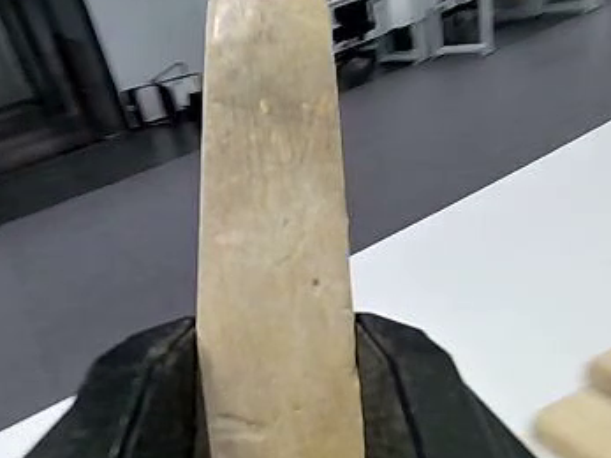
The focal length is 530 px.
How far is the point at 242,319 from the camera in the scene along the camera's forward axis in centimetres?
9.2

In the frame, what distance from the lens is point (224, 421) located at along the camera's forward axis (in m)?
0.083

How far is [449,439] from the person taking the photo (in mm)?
59

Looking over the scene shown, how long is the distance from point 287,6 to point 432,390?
0.309ft

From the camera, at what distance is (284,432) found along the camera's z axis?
0.268ft

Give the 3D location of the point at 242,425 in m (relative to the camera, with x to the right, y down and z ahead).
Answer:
(-0.010, 0.032, 0.083)

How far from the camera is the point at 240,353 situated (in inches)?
3.50

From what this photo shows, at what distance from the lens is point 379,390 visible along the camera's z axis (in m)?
0.076

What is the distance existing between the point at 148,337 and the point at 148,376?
14 millimetres

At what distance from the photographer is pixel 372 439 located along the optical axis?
0.249 ft

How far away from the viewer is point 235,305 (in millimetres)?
93

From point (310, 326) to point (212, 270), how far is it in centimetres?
2.1

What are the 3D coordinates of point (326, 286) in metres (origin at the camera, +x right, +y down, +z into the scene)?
(0.004, 0.010, 0.095)

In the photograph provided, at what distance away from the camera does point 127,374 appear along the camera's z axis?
0.229 ft

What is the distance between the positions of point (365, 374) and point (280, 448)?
1.8 centimetres

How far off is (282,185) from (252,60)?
1.23 inches

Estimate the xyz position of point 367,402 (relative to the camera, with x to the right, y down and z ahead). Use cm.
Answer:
(1.0, 2.8, 8.2)

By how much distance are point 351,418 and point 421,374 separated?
1.9cm
